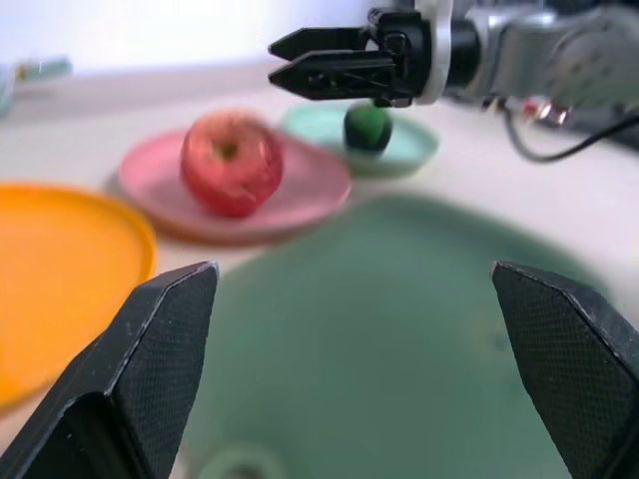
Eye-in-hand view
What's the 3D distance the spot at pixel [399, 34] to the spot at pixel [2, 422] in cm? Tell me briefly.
Just about 29.8 centimetres.
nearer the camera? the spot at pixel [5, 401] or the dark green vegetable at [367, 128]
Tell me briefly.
The spot at pixel [5, 401] is closest.
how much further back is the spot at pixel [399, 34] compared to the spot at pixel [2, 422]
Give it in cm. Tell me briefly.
9.1 centimetres behind.
